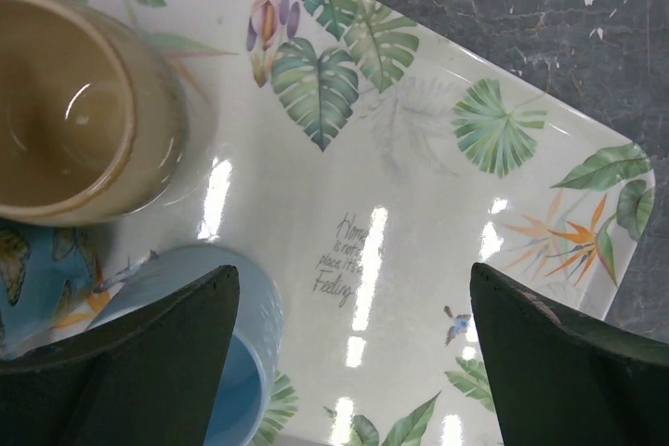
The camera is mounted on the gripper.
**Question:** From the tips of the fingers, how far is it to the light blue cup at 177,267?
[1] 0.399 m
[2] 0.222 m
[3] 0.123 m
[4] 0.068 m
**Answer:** [3] 0.123 m

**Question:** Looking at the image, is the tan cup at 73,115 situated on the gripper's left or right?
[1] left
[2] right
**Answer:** [1] left

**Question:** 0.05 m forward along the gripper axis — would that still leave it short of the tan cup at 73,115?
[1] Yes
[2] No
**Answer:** [1] Yes

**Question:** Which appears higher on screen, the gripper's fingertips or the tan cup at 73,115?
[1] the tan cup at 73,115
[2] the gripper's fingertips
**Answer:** [1] the tan cup at 73,115

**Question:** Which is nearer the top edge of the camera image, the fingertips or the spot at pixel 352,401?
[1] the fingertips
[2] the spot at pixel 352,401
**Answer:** [1] the fingertips

